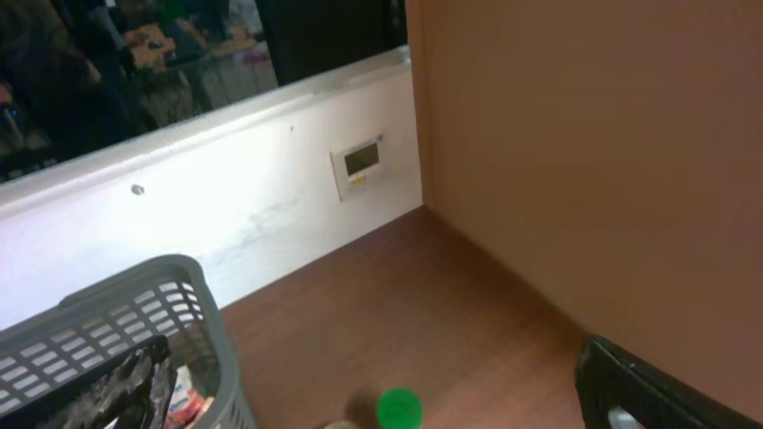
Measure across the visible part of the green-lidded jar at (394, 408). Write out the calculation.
Real span ≈ 6.5 cm
Edge pixels: (377, 408), (421, 408)
Span in the image = 421 - 377 = 44 px
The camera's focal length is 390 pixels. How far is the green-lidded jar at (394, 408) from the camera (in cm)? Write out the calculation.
Distance = focal length × real span / span in the image = 390 × 6.5 / 44 = 57.6 cm
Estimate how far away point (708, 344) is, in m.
0.520
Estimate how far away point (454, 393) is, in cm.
65.0
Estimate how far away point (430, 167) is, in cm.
93.7
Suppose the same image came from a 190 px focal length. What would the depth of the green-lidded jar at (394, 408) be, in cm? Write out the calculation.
Distance = focal length × real span / span in the image = 190 × 6.5 / 44 = 28.1 cm
